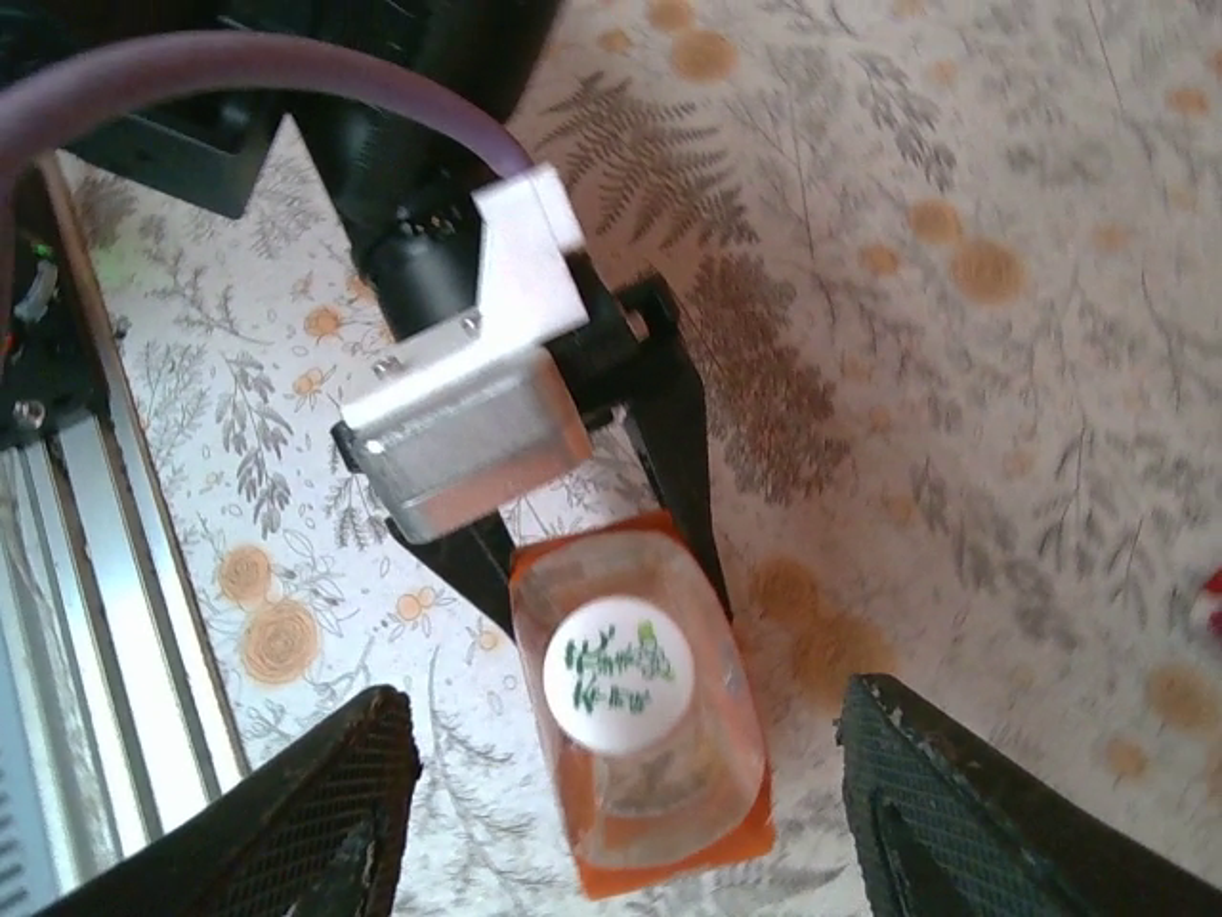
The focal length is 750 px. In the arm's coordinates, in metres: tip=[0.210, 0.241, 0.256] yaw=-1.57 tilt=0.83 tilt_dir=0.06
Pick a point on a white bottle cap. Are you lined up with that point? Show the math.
White bottle cap: pixel (619, 688)
Spot straight below the gripper: (644, 724)
Error right in the picture: about -0.004 m
Error up in the picture: about 0.006 m
Picture right, in the arm's axes = (cos(yaw), sin(yaw)) = (cos(-1.57), sin(-1.57)) = (0.001, -1.000)
Picture up, in the arm's axes = (-sin(yaw), cos(yaw)) = (1.000, 0.001)
Move = error right * picture right + error up * picture up = -0.004 * (0.001, -1.000) + 0.006 * (1.000, 0.001) = (0.006, 0.004) m
New position = tip + move = (0.210, 0.241) + (0.006, 0.004) = (0.216, 0.245) m
Distance to move = sqrt(0.006^2 + 0.004^2) = 0.007 m
Lined up (within 0.02 m)? 0.007 < 0.02, so yes
